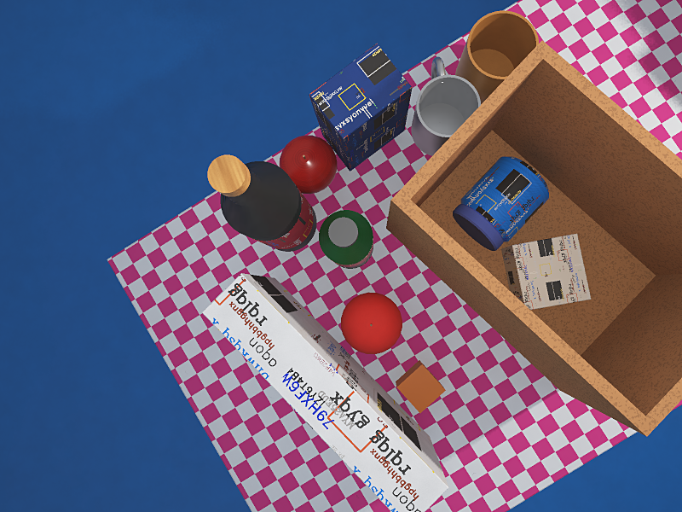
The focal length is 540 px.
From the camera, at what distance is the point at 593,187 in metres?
0.62

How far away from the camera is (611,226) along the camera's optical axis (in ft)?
2.19

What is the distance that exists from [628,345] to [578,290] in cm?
7.9

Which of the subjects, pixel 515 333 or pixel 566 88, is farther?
pixel 515 333

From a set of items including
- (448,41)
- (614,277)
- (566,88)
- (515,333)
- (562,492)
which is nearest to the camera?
(566,88)

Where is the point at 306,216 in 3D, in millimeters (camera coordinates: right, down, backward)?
(-39, -45, -614)

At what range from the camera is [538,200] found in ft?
2.09

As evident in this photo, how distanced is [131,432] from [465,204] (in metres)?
1.15

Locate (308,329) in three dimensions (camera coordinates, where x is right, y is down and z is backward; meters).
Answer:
(-0.036, 0.080, -0.589)

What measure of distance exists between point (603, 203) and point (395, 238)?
24.9 centimetres

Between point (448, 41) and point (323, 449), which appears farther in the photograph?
point (448, 41)

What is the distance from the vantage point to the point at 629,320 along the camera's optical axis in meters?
0.65

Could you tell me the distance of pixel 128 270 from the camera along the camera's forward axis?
73.1cm

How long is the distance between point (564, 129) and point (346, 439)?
384mm

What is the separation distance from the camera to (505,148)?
707 mm

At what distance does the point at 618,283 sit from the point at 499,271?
148 millimetres

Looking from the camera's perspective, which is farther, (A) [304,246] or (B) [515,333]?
(A) [304,246]

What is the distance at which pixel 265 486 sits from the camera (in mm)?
700

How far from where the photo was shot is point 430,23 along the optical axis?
143.7 centimetres

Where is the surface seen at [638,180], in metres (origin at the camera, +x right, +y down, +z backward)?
(0.293, -0.074, -0.537)

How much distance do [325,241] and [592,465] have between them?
3.666 ft

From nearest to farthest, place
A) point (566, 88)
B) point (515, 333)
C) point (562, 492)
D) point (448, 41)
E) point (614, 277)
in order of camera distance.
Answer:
point (566, 88)
point (515, 333)
point (614, 277)
point (562, 492)
point (448, 41)

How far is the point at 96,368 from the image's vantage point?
1.43m
